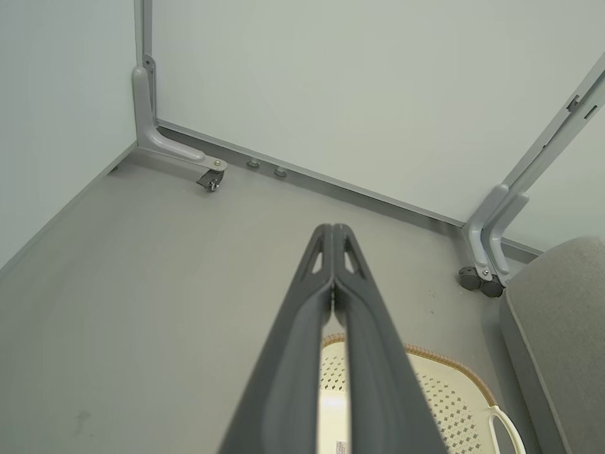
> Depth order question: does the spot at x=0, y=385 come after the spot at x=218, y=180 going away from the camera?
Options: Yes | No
No
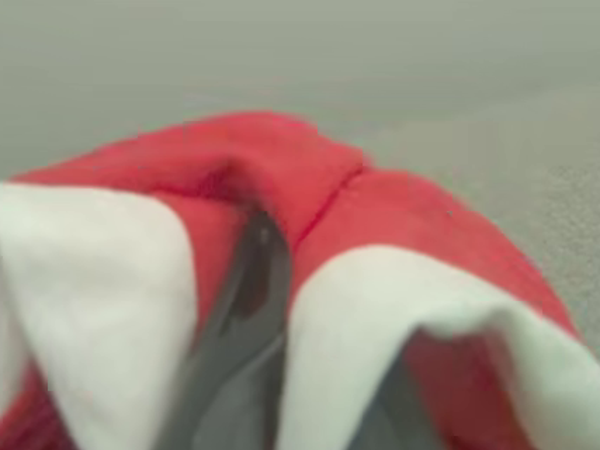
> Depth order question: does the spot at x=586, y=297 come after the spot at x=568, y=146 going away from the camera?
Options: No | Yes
No
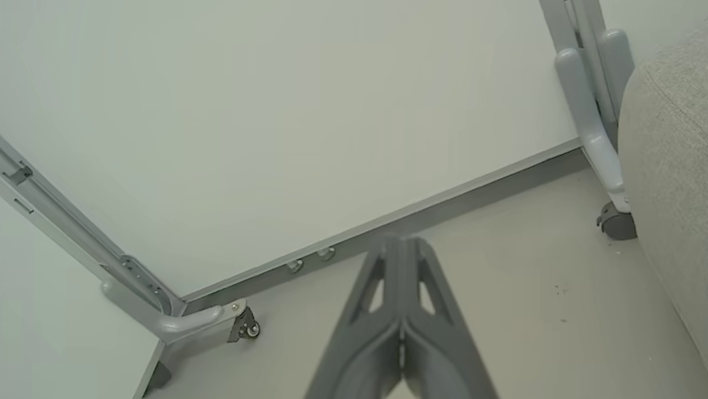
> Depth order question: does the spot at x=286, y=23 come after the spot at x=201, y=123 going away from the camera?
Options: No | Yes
No
